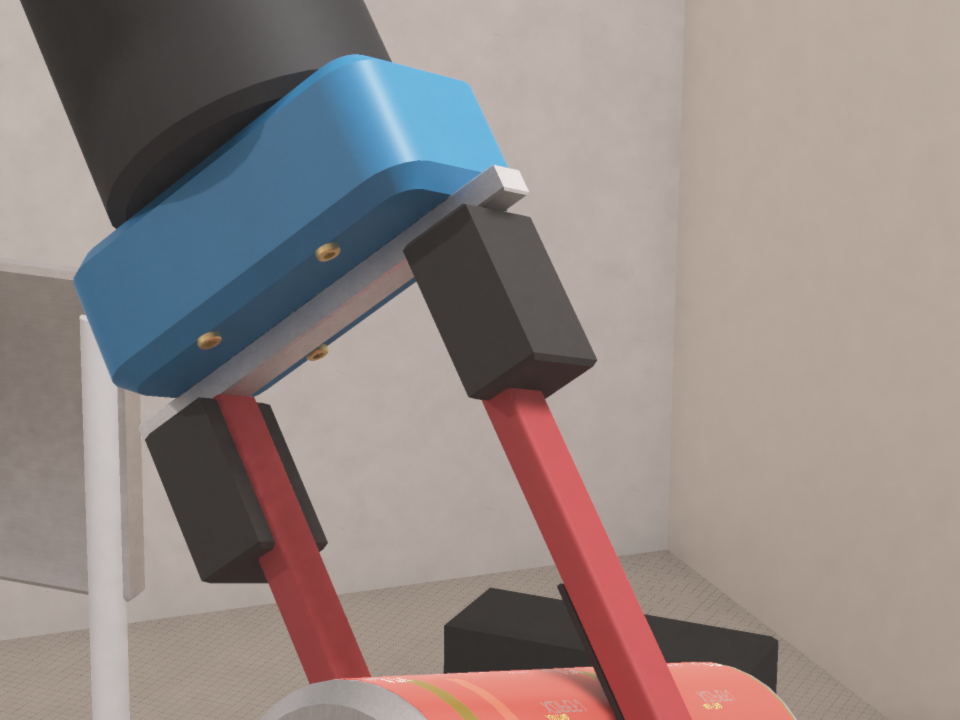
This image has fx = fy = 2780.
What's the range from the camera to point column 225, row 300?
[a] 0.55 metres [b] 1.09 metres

[a]

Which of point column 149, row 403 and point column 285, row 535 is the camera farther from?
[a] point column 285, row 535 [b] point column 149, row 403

[b]

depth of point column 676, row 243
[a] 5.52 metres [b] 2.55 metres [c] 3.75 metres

[c]

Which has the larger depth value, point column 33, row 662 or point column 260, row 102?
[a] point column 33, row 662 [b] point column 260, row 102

[a]

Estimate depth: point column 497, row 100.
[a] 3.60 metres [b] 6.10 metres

[a]

